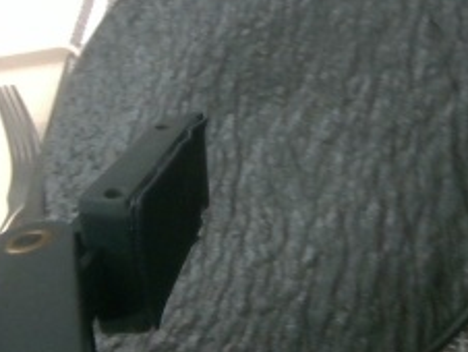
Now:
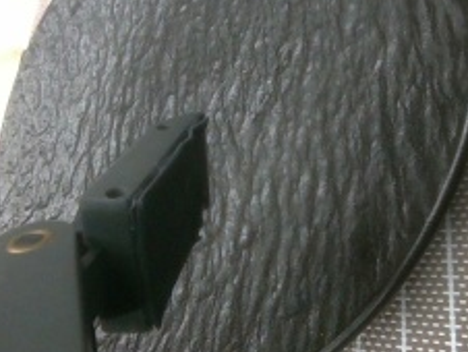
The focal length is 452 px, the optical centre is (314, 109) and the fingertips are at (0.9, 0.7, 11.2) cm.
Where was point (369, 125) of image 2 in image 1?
[440, 163]
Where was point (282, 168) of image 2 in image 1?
[349, 195]
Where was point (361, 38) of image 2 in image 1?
[432, 82]
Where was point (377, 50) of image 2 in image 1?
[449, 95]
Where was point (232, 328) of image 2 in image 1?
[300, 343]
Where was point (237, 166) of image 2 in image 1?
[300, 189]
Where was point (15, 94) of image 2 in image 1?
[65, 96]
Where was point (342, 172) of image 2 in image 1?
[413, 205]
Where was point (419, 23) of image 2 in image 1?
out of view
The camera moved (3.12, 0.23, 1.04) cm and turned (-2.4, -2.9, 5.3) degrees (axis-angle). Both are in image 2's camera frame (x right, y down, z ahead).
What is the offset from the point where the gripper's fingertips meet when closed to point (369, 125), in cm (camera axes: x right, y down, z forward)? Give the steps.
Match in image 1: (440, 163)
Lens distortion: small
Corrected for the turn = (440, 163) rotated by (2.4, 2.9, -5.3) degrees = (468, 132)
Parallax in x = 468 − 369 = 99 px
Pixels from centre = 468 − 314 = 154 px
Depth = (focal length × move right − pixels from centre × move ahead) ÷ parallax = (452 × 3.12 − 154 × 1.04) ÷ 99 = (1410.24 − 160.16) ÷ 99 = 1250.08 ÷ 99 = 12.6 cm
Right of the camera = (x − centre x) × depth ÷ focal length = (369 − 314) × 12.6 ÷ 452 = 1.5 cm
Down from the camera = (y − centre y) × depth ÷ focal length = (125 − 109) × 12.6 ÷ 452 = 0.4 cm
Offset = (right, down, depth) − fingertips = (1.5, 0.4, 12.6) − (0.9, 0.7, 11.2) = (0.6, -0.3, 1.4) cm
Between the fingers? maybe
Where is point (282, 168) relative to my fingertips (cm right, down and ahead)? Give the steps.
Match in image 1: (349, 195)
Lens distortion: small
Corrected for the turn = (349, 195) rotated by (2.4, 2.9, -5.3) degrees = (379, 171)
Parallax in x = 379 − 282 = 97 px
Pixels from centre = 379 − 314 = 65 px
Depth = (focal length × move right − pixels from centre × move ahead) ÷ parallax = (452 × 3.12 − 65 × 1.04) ÷ 97 = (1410.24 − 67.6) ÷ 97 = 1342.64 ÷ 97 = 13.8 cm
Right of the camera = (x − centre x) × depth ÷ focal length = (282 − 314) × 13.8 ÷ 452 = -1.0 cm
Down from the camera = (y − centre y) × depth ÷ focal length = (168 − 109) × 13.8 ÷ 452 = 1.8 cm
Offset = (right, down, depth) − fingertips = (-1.0, 1.8, 13.8) − (0.9, 0.7, 11.2) = (-1.9, 1.1, 2.6) cm
Between the fingers? no
